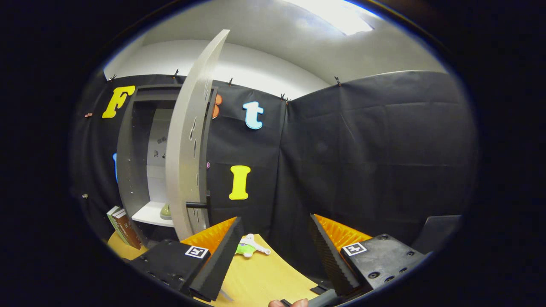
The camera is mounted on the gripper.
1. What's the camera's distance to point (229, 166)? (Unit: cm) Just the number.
105.3
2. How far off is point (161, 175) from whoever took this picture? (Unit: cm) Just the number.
57.7
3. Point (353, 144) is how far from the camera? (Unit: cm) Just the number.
65.1
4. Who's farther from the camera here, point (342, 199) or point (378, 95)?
point (342, 199)
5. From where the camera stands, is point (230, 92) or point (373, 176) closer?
point (373, 176)
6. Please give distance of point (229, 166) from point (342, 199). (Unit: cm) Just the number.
84.1
